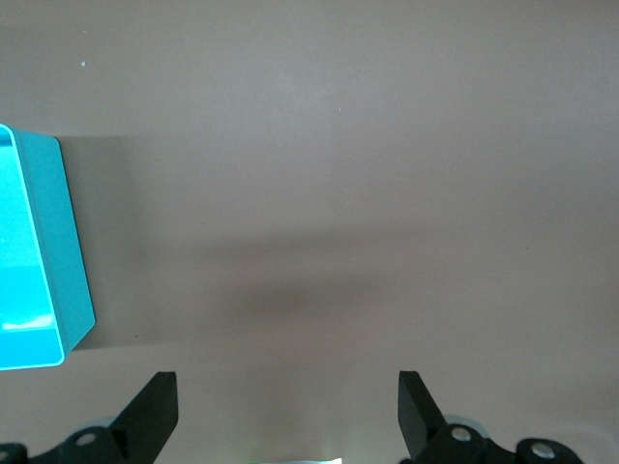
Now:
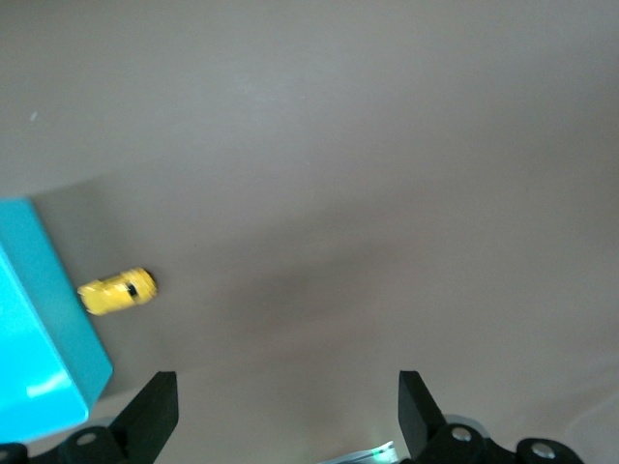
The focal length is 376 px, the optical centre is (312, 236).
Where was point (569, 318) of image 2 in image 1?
[538, 379]
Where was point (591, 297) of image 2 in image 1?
[564, 363]
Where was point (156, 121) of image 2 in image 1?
[197, 97]
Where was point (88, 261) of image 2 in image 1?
[98, 213]
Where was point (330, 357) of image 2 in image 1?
[304, 361]
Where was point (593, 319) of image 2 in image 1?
[561, 385]
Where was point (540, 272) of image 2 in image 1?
[521, 328]
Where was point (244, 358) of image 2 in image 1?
[222, 342]
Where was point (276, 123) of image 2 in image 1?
[309, 127]
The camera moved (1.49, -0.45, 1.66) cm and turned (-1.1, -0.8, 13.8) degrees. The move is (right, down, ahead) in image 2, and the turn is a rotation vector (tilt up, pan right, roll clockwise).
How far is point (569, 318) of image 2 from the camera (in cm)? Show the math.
In image 1: (538, 379)
Lens distortion: small
With the camera's turn undone = (538, 379) rotated by (1.1, 0.8, -13.8) degrees = (571, 313)
Shift in y = 313 − 318 = -5 px, too small to triangulate
Estimated depth ≈ 63.8 cm
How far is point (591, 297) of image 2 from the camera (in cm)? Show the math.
In image 1: (564, 363)
Lens distortion: small
With the camera's turn undone = (564, 363) rotated by (1.1, 0.8, -13.8) degrees = (593, 292)
Shift in y = 292 − 297 = -5 px, too small to triangulate
Estimated depth ≈ 63.1 cm
